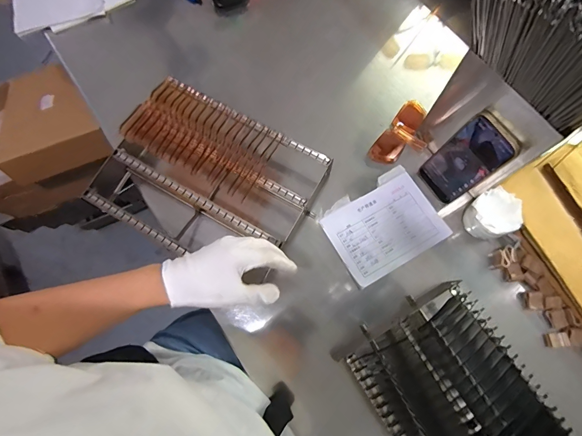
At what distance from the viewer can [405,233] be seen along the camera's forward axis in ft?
1.81

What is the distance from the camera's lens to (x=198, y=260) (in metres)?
0.40

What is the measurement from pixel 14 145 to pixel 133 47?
0.51 meters

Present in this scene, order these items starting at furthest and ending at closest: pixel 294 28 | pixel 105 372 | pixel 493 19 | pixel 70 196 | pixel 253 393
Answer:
pixel 70 196 → pixel 294 28 → pixel 253 393 → pixel 493 19 → pixel 105 372

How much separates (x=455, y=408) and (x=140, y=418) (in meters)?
0.43

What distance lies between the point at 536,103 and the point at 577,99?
1.68 inches

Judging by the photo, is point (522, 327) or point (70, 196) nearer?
point (522, 327)

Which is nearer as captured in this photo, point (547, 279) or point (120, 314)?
point (120, 314)

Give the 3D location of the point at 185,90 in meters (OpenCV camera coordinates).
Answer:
(-0.159, -0.194, 0.520)

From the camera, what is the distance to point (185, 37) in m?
0.80

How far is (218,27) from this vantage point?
2.652 feet

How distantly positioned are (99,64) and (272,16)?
392mm

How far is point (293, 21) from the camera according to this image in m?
0.69

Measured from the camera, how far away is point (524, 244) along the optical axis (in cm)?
53.3

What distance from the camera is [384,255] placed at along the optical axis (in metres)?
0.54

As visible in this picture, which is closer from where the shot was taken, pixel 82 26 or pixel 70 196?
pixel 82 26

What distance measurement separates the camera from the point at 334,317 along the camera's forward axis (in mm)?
1022

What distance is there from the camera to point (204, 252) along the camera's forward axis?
407 mm

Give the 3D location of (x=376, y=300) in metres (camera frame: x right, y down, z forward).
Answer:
(0.250, 0.240, 1.001)

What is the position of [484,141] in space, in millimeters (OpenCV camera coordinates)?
(259, -102, 458)

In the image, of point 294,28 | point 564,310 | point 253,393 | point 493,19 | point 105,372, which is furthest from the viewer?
point 294,28

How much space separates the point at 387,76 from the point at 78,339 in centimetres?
90.3

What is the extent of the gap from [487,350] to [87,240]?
1.48m
